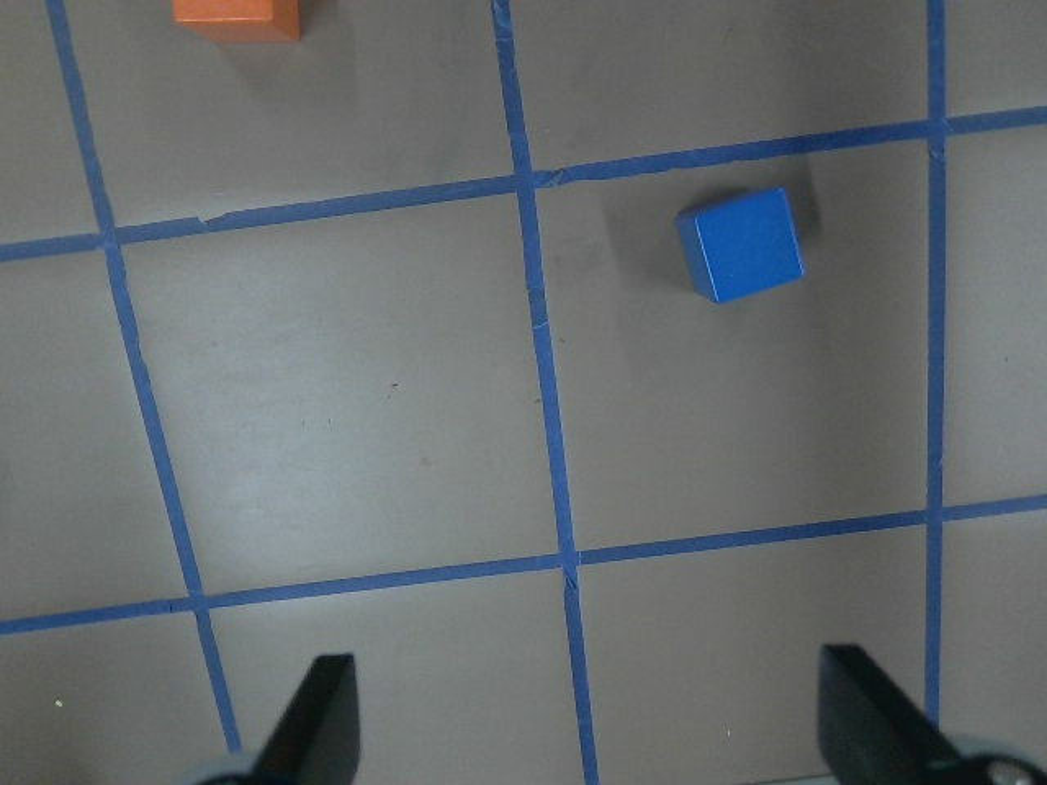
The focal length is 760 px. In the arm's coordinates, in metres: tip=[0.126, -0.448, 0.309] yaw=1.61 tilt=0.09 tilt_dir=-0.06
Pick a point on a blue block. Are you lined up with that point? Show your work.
Blue block: at (740, 244)
Spot straight below the gripper: (551, 396)
Error right in the image ~ 0.100 m
Error up in the image ~ 0.090 m
Image right, in the arm's axes = (cos(yaw), sin(yaw)) = (cos(1.61), sin(1.61)) = (-0.039, 0.999)
Image up, in the arm's axes = (-sin(yaw), cos(yaw)) = (-0.999, -0.039)
Move = error right * image right + error up * image up = 0.100 * (-0.039, 0.999) + 0.090 * (-0.999, -0.039) = (-0.094, 0.096) m
Goal = tip + move = (0.126, -0.448) + (-0.094, 0.096) = (0.032, -0.352) m
Distance to move = sqrt((-0.094)**2 + 0.096**2) = 0.134 m
Lined up (within 0.02 m)? 0.134 >= 0.02, so no
